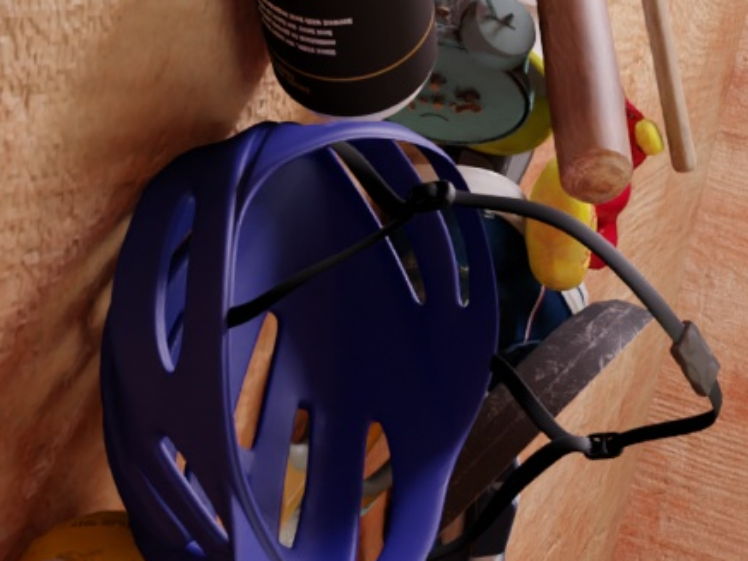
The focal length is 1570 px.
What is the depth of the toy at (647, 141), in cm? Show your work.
Opposite edges: (631, 100), (536, 280)
True size ≈ 11.6 cm
Apparent size = √((631 - 536)² + (280 - 100)²) = 204 px
Distance from the camera = focal length × true size / apparent size = 1570 × 11.6 / 204 = 89.3 cm
